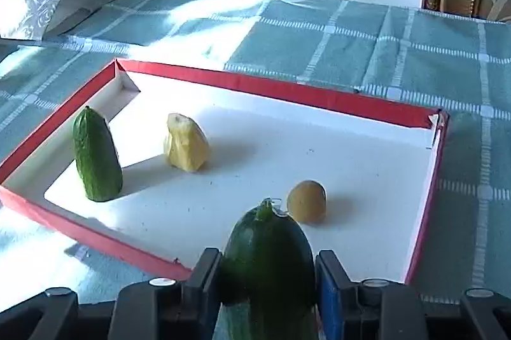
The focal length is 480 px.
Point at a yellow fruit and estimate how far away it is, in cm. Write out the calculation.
Pixel: (185, 145)
Opposite edges: (184, 170), (190, 118)
Span in the image = sqrt((190 - 184)^2 + (170 - 118)^2) = 52 px
Actual span: about 3.9 cm
Depth = focal length * actual span / span in the image = 480 * 3.9 / 52 = 36.0 cm
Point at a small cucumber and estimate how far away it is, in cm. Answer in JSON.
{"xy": [97, 163], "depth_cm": 33.2}
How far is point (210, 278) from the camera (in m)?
0.11
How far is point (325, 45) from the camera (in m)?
0.51
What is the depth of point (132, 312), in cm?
8.2
